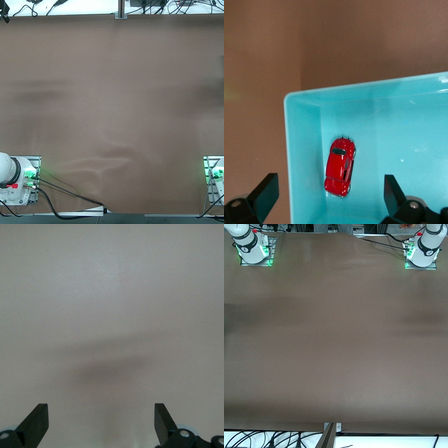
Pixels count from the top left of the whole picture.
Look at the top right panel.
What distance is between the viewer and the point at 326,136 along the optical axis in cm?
35.5

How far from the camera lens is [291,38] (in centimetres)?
39.7

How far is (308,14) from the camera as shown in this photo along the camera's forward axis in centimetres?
38.2

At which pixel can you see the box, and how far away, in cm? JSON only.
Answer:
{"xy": [302, 186], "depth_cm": 27.9}

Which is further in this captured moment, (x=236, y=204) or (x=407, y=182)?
(x=407, y=182)

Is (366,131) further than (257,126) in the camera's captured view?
No

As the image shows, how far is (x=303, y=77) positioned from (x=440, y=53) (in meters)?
0.262

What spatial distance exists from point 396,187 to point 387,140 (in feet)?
0.646

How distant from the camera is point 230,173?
461mm

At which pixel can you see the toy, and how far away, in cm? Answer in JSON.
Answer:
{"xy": [340, 166], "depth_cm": 30.6}

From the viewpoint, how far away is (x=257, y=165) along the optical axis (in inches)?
16.75

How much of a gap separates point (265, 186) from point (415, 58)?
0.298 metres

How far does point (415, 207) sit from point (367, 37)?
0.310m

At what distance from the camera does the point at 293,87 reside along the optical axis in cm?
39.2

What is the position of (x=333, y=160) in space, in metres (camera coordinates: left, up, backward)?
(0.004, -0.083, -0.311)

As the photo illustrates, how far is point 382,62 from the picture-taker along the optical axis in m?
0.326

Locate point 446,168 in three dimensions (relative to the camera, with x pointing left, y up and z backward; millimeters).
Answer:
(-177, -91, -278)

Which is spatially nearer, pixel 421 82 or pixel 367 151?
pixel 421 82

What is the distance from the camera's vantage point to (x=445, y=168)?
279 millimetres
